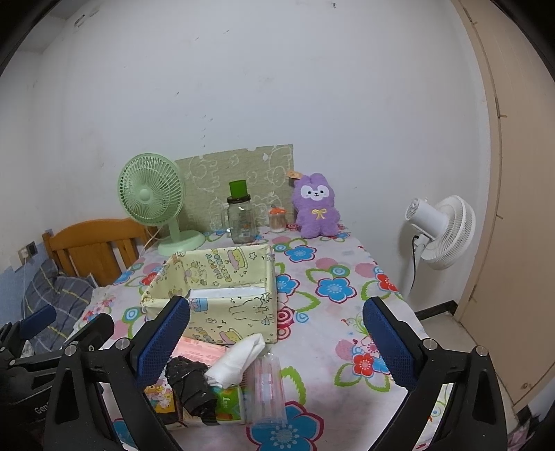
Out of the white cloth at (226, 373) and the purple plush rabbit at (313, 198), which is larger in reality?
The purple plush rabbit.
Tell me whether the white fan at (447, 224) has to head closer to the camera or farther from the camera to reach the white cloth at (226, 373).
Closer.
From the camera's view, to reach the white fan at (447, 224), which way must the white cloth at (226, 373) travel horizontally?
Right.
Someone wants to drag the pale yellow fabric storage box at (232, 298) to the white fan at (447, 224). Do they drag it right or left in the picture?
Right.
To get the white fan at (447, 224) to the white cloth at (226, 373), which way does it have to go in the frame: down or up?
Down.
In terms of the image's left and right, which way does the purple plush rabbit at (313, 198) go to reach the white cloth at (226, 373)?
Left.
